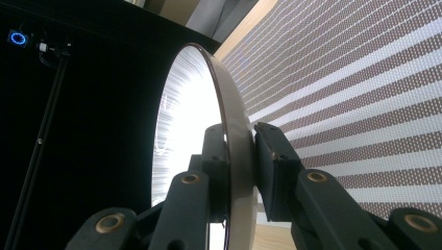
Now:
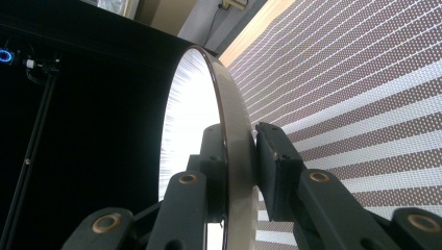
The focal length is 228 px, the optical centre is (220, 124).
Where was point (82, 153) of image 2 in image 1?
[91, 136]
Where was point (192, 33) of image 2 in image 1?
[200, 23]
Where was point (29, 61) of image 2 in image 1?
[42, 45]
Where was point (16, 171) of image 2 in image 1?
[29, 150]
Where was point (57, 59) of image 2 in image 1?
[69, 44]
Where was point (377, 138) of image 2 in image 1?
[371, 98]
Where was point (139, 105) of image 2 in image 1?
[146, 92]
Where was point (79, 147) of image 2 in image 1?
[88, 130]
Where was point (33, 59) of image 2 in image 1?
[46, 43]
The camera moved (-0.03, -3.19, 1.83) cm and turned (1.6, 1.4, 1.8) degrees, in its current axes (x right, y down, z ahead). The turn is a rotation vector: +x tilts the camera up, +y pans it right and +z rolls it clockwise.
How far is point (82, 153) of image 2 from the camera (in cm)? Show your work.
Same point in image 1: (91, 136)
Lens distortion: small
With the camera's turn undone = (91, 136) rotated by (-1.6, -1.4, -1.8) degrees = (84, 147)
Shift in y = 147 - 153 = -6 px, too small to triangulate
Estimated depth ≈ 119.6 cm
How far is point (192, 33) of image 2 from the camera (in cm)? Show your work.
Same point in image 1: (200, 23)
Lens distortion: small
With the camera's turn undone = (200, 23) rotated by (-1.6, -1.4, -1.8) degrees = (192, 31)
Shift in y = 31 - 33 = -2 px, too small to triangulate
Estimated depth ≈ 212.5 cm
